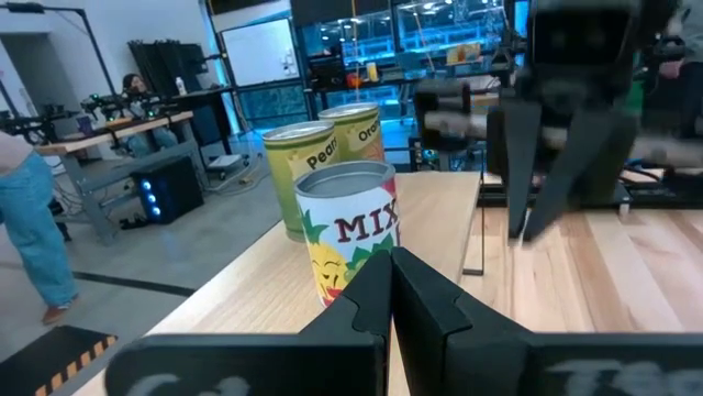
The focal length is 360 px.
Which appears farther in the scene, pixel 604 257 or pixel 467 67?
pixel 467 67

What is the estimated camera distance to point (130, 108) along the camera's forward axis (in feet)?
10.754

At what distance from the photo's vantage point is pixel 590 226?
0.557 metres

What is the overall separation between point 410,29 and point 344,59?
877 mm

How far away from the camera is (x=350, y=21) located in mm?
4347

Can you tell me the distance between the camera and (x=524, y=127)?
20.4cm

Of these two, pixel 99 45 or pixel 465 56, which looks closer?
pixel 465 56

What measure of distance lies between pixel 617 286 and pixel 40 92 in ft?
16.189

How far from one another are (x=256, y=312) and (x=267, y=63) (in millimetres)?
4966

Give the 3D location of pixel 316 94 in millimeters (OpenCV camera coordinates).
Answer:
(-484, -1361, 4523)

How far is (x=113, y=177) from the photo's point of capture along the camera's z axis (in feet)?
9.464

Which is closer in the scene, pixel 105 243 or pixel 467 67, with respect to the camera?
pixel 467 67

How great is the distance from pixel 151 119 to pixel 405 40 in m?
2.893

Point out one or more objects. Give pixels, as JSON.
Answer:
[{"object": "mixed-fruit can", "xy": [350, 224]}]

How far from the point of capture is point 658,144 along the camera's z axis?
183 mm

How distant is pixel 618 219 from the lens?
56.1 cm

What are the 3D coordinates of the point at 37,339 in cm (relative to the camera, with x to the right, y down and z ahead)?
(-166.4, 72.4, 184.8)

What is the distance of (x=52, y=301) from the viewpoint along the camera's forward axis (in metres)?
2.002
